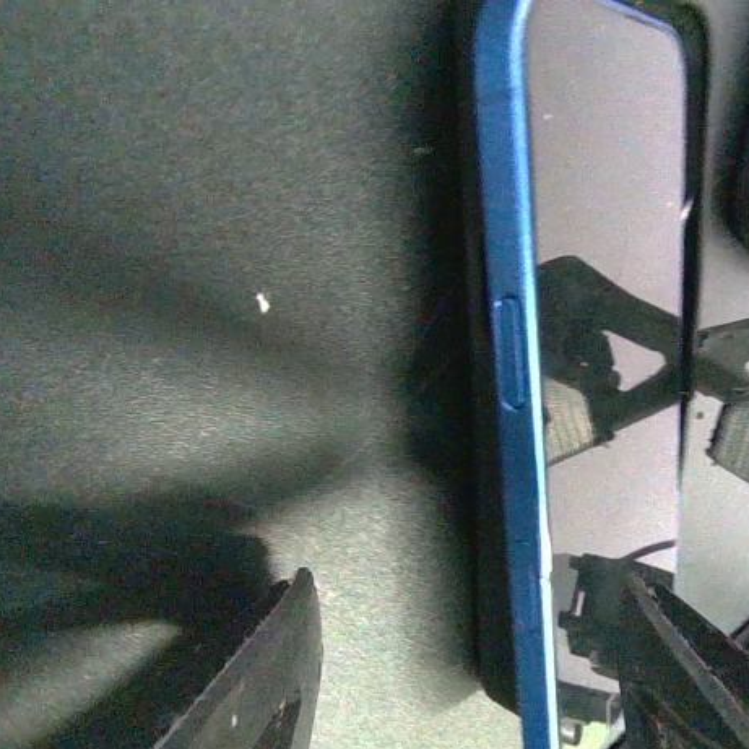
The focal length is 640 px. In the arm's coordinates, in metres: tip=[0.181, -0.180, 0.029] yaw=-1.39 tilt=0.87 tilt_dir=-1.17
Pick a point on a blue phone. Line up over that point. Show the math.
Blue phone: pixel (519, 439)
Spot straight below the gripper: (373, 565)
Error right in the image ≈ 0.014 m
Error up in the image ≈ 0.025 m
Image right, in the arm's axes = (cos(yaw), sin(yaw)) = (cos(-1.39), sin(-1.39)) = (0.180, -0.984)
Image up, in the arm's axes = (-sin(yaw), cos(yaw)) = (0.984, 0.180)
Move = error right * image right + error up * image up = 0.014 * (0.180, -0.984) + 0.025 * (0.984, 0.180) = (0.027, -0.009) m
Target = tip + move = (0.181, -0.180) + (0.027, -0.009) = (0.208, -0.189) m
Distance to move = sqrt(0.027^2 + (-0.009)^2) = 0.028 m
Already lined up (within 0.02 m)? 0.028 >= 0.02, so no
